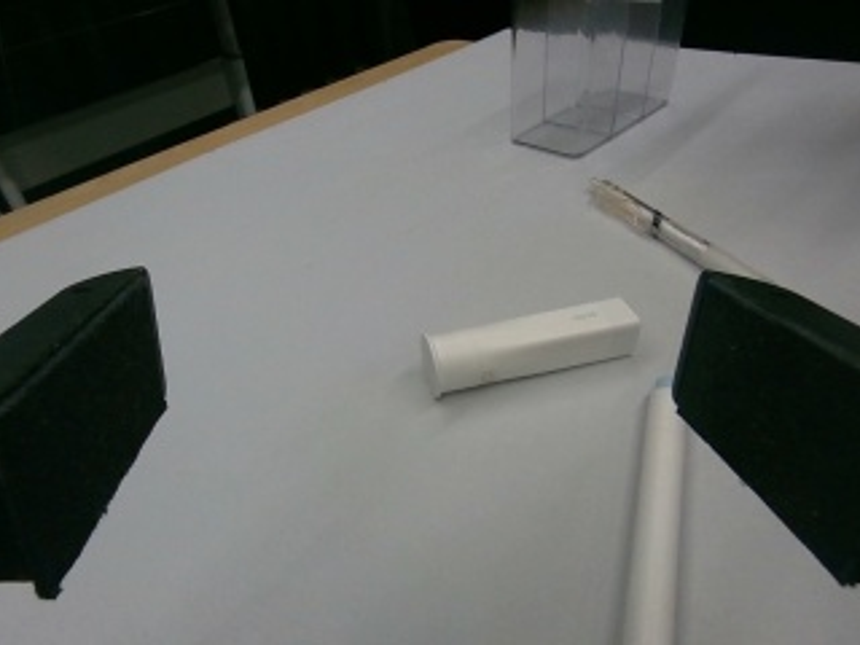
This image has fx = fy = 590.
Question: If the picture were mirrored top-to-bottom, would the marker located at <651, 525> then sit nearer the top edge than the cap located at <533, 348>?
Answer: Yes.

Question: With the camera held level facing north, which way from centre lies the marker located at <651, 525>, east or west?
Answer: East.

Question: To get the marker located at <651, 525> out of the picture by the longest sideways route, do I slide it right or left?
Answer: Left.

